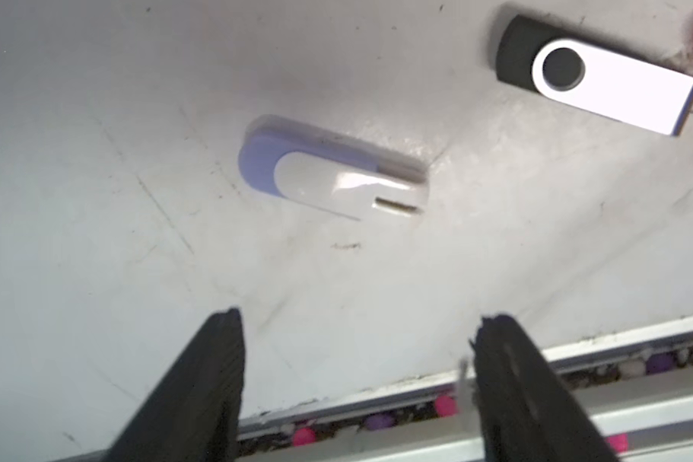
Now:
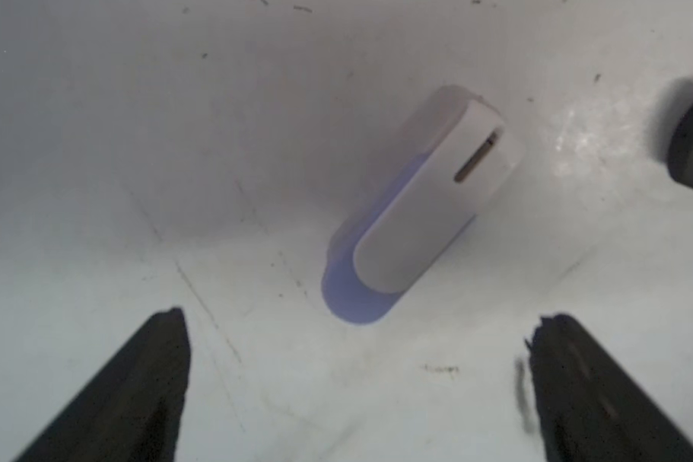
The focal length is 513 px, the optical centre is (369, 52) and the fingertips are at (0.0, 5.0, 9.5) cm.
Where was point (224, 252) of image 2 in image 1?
[173, 164]
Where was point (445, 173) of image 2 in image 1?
[340, 90]
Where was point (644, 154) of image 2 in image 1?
[480, 63]
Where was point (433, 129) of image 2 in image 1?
[327, 57]
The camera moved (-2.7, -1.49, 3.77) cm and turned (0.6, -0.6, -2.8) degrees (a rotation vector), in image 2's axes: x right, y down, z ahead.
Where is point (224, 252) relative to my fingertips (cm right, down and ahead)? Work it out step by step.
In image 1: (173, 164)
Lens distortion: small
Without the rotation = (173, 164) rotated by (-0.6, 0.6, 2.8) degrees = (173, 160)
Shift in y = 160 - 252 = -92 px
Pixels from centre = 160 - 52 = 108 px
Depth = (focal length · move down - pixels from centre · move ahead) / shift = (513 · (-1.49) - 108 · 3.77) / (-92) = (-764.37 - 407.16) / (-92) = -1171.53 / (-92) = 12.7 cm
Right of the camera ≈ -3.6 cm
Down from the camera ≈ 4.6 cm
From the fingertips = (right, down, depth) - fingertips = (-3.6, 4.6, 12.7) - (0.0, 5.0, 9.5) = (-3.6, -0.4, 3.2) cm
Between the fingers? no
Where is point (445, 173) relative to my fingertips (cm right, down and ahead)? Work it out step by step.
In image 1: (340, 90)
Lens distortion: small
Without the rotation = (340, 90) rotated by (-0.6, 0.6, 2.8) degrees = (343, 94)
Shift in x = 343 - 445 = -102 px
Pixels from centre = 343 - 369 = -26 px
Depth = (focal length · move right - pixels from centre · move ahead) / shift = (513 · (-2.7) - (-26) · 3.77) / (-102) = (-1385.1 - (-98.02)) / (-102) = -1287.08 / (-102) = 12.6 cm
Right of the camera ≈ 1.9 cm
Down from the camera ≈ 2.8 cm
From the fingertips = (right, down, depth) - fingertips = (1.9, 2.8, 12.6) - (0.0, 5.0, 9.5) = (1.9, -2.2, 3.1) cm
Between the fingers? no
